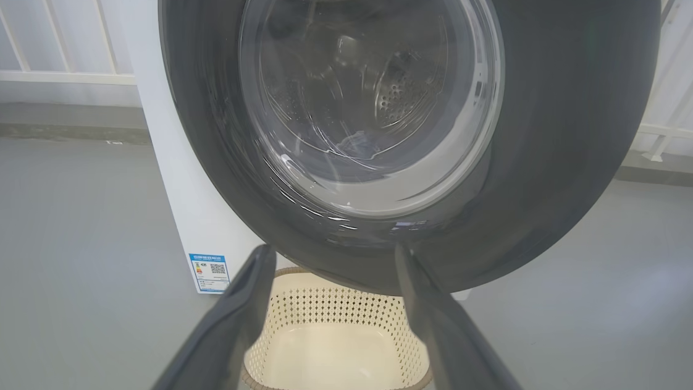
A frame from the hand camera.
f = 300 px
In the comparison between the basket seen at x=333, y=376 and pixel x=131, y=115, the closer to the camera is the basket seen at x=333, y=376.
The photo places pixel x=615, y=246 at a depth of 87 centimeters.
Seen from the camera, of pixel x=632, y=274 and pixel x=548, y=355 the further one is pixel x=632, y=274.
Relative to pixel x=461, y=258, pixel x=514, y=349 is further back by 24 centimeters.
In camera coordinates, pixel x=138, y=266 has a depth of 64 centimeters.
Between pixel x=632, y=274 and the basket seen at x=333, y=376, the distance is 83 centimeters.
